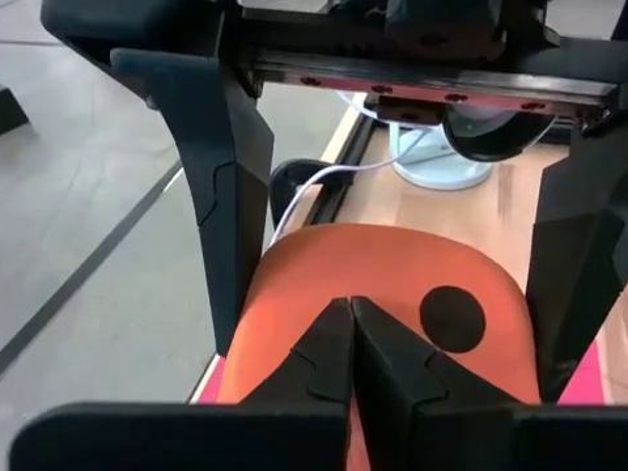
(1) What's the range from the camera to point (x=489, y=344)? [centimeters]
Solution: 10.0
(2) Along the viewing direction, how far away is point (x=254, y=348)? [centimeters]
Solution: 10.6
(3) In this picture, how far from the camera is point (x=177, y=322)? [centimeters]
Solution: 138.9
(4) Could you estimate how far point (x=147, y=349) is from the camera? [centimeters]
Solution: 132.2
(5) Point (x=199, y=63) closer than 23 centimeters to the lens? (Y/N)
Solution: Y
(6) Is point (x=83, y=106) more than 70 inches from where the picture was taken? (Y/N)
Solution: Y
